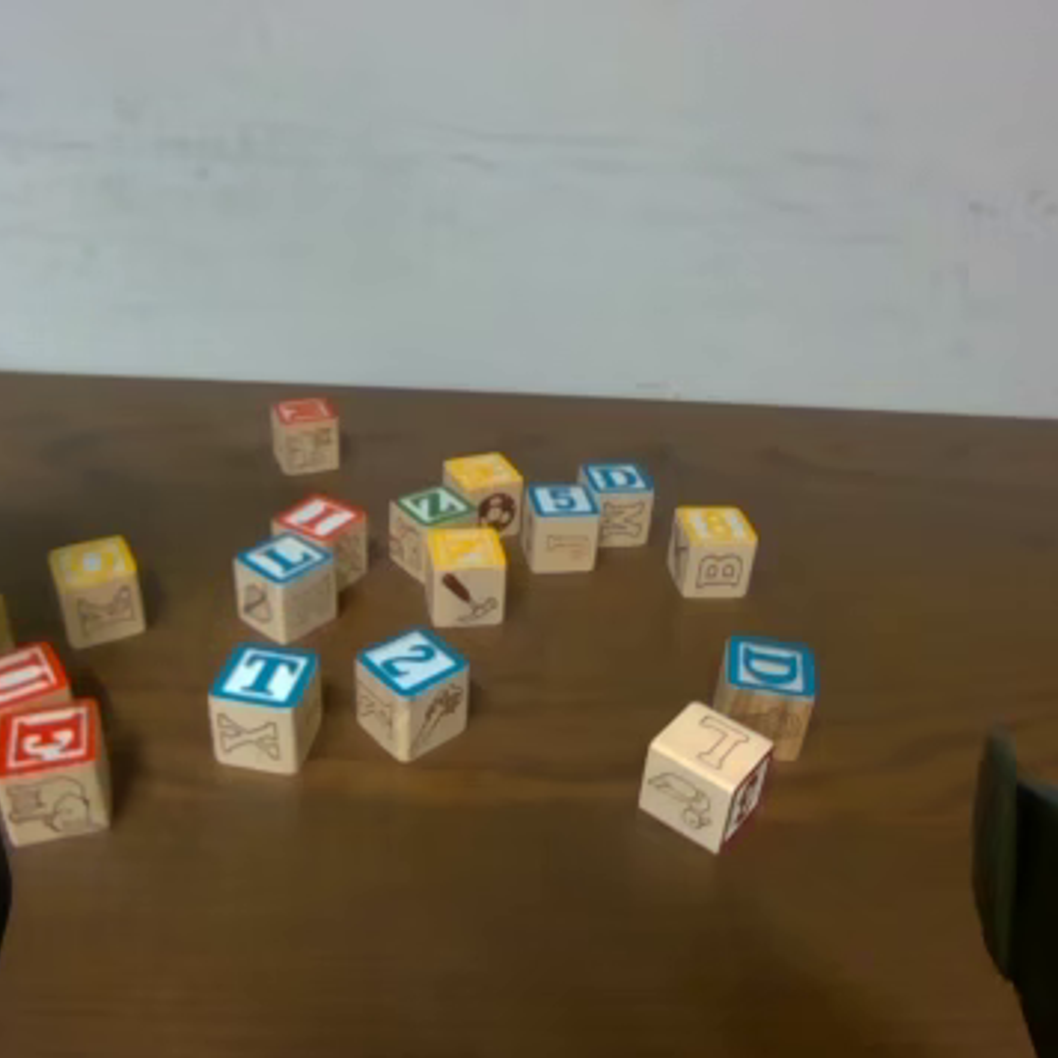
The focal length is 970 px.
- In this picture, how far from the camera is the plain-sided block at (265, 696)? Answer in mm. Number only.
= 318
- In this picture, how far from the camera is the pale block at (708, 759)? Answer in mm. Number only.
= 305
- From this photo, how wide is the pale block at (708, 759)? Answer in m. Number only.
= 0.038
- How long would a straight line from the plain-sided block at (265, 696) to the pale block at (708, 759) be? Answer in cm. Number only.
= 14.4
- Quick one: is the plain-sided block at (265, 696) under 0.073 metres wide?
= Yes.
